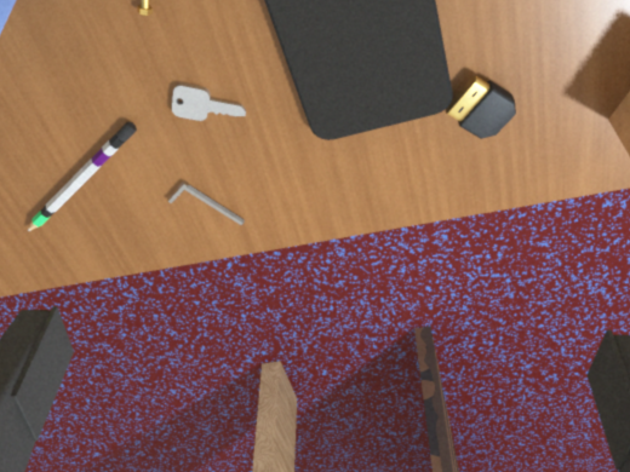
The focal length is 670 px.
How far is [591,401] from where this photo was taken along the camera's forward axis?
6.130 feet

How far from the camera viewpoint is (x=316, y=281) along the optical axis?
1569 millimetres

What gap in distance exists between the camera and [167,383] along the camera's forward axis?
6.032 feet

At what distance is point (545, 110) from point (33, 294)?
149.8cm

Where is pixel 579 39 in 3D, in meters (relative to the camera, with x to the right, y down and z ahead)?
(0.132, -0.098, 0.337)

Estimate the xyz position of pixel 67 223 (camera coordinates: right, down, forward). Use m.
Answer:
(-0.156, -0.008, 0.422)

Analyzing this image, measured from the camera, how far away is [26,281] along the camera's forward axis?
17.99 inches

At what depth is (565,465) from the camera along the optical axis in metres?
2.095

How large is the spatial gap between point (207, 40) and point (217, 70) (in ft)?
0.056

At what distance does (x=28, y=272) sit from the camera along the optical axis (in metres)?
0.451

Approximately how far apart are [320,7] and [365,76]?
0.043m

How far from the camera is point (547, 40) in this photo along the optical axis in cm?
33.8

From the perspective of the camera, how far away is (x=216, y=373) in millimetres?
1807
